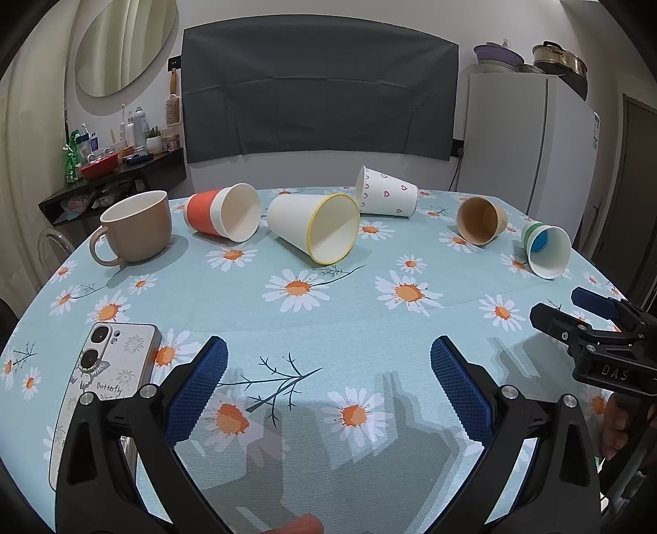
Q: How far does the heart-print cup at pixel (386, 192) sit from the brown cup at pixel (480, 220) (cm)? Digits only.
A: 16.6
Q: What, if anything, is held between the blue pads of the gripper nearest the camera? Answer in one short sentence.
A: The gripper is not holding anything between its blue pads.
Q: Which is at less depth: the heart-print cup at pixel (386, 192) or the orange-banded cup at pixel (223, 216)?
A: orange-banded cup
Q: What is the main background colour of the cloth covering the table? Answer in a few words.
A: Light blue
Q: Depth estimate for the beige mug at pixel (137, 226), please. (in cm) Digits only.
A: 22.6
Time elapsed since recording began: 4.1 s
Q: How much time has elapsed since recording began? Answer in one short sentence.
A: 4.1 seconds have elapsed since recording began.
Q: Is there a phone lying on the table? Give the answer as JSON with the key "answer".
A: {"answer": "yes"}
